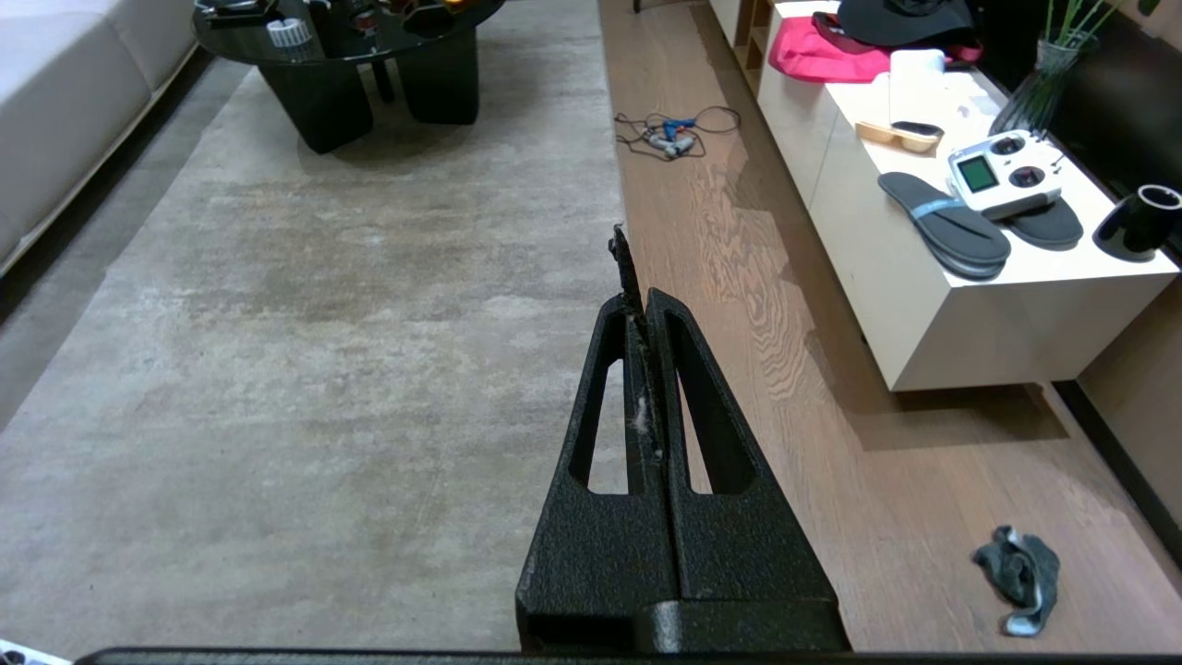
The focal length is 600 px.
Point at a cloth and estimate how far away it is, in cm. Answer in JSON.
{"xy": [1020, 577], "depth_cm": 99.4}
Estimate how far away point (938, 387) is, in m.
1.17
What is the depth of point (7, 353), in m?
1.43
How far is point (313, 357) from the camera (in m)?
1.39
